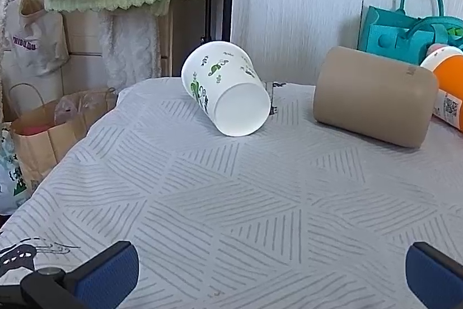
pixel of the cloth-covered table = column 263, row 206
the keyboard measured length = no keyboard in this image
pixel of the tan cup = column 375, row 96
